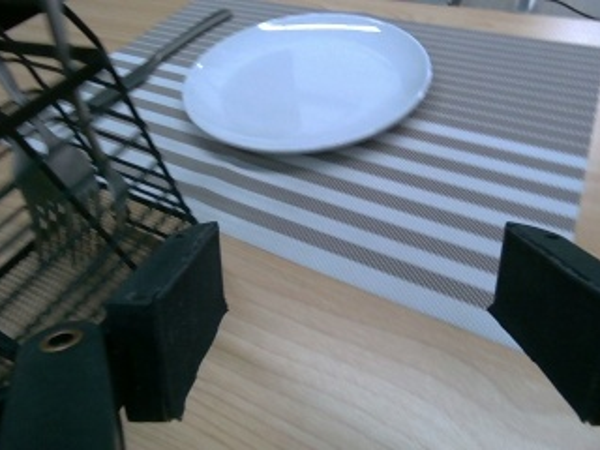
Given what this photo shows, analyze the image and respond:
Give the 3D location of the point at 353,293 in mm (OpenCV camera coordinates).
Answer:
(29, 37, 218)

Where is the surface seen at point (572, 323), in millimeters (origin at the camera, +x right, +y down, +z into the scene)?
(50, 18, 72)

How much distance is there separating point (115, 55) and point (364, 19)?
0.260m

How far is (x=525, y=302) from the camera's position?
8.6cm

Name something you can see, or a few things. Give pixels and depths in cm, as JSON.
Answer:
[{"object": "plate", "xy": [306, 79], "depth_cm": 34.6}, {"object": "fork", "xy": [70, 167], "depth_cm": 20.1}]

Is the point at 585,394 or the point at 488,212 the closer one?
the point at 585,394

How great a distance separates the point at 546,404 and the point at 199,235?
170 mm

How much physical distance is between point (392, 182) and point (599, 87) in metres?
0.189

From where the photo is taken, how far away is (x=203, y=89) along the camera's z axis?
34.4 centimetres

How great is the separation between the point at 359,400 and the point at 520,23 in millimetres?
377

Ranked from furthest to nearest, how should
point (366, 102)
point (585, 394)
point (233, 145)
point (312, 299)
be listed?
point (366, 102) > point (233, 145) > point (312, 299) > point (585, 394)

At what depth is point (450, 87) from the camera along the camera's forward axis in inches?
12.63

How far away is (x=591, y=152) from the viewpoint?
0.256 m

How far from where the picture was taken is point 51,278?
0.834ft

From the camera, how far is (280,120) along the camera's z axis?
31.4cm

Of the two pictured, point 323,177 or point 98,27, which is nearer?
point 323,177

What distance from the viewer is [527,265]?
8.4cm

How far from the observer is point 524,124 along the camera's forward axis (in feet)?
0.924
